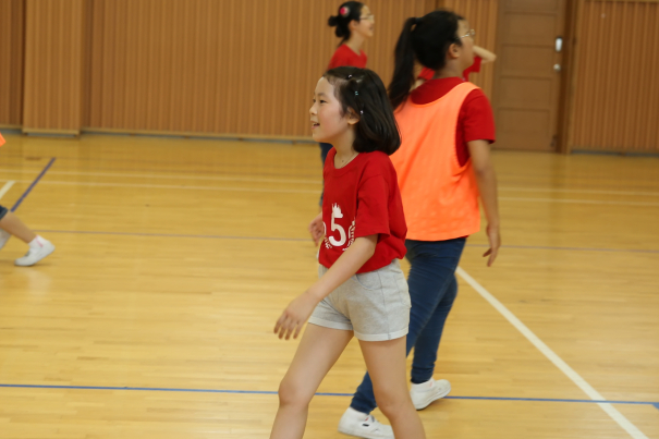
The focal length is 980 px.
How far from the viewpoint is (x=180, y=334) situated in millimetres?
4390

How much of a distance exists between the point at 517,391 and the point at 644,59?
10.1 meters

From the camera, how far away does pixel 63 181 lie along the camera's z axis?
28.2ft

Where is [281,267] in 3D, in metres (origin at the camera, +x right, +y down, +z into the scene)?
(-0.29, 0.29, 5.85)

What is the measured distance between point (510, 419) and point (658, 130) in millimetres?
10507

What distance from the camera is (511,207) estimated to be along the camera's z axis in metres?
8.53

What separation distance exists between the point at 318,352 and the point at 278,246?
389 cm

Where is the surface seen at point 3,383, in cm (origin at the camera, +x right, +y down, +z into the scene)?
(-122, 62, 362)

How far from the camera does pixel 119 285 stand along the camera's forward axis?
5.19m

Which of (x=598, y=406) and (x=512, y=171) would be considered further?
(x=512, y=171)

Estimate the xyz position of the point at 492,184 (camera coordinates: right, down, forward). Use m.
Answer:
(0.54, -0.12, 3.25)

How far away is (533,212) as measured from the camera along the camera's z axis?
27.3 ft

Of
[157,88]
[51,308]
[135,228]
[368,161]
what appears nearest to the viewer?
[368,161]

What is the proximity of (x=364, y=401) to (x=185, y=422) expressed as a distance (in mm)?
620

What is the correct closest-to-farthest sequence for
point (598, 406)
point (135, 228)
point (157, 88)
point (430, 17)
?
point (430, 17)
point (598, 406)
point (135, 228)
point (157, 88)

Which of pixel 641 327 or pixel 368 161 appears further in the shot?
pixel 641 327

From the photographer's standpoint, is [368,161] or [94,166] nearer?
[368,161]

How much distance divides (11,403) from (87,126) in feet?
30.8

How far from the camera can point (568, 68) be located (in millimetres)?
12989

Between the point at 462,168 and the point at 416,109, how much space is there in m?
0.25

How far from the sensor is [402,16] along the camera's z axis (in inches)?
496

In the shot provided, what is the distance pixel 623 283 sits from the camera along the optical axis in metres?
5.87

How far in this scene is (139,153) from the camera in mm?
11038
